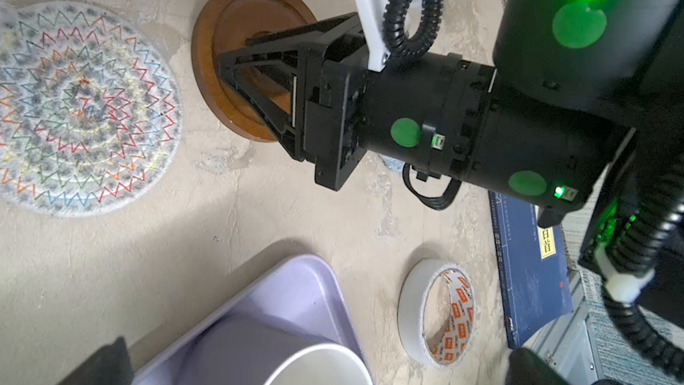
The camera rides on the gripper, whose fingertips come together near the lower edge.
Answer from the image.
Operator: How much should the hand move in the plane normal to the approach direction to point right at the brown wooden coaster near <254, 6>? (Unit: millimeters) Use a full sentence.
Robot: To line the gripper up with the brown wooden coaster near <254, 6> in its own frame, it should move 39 mm left and 48 mm up.
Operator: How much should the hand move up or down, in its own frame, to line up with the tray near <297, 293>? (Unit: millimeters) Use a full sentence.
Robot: The TCP, moving up or down in gripper coordinates to center on the tray near <297, 293>, needs to go 129 mm down.
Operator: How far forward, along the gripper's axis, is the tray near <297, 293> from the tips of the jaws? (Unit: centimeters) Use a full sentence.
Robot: The remaining forward travel before the fingers are even with the tray near <297, 293> is 14.9 cm.
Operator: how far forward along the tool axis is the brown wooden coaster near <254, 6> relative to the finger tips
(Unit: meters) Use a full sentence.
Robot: The forward distance from the fingertips along the approach axis to the brown wooden coaster near <254, 6> is 0.224 m.
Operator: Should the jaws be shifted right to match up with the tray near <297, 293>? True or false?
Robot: false
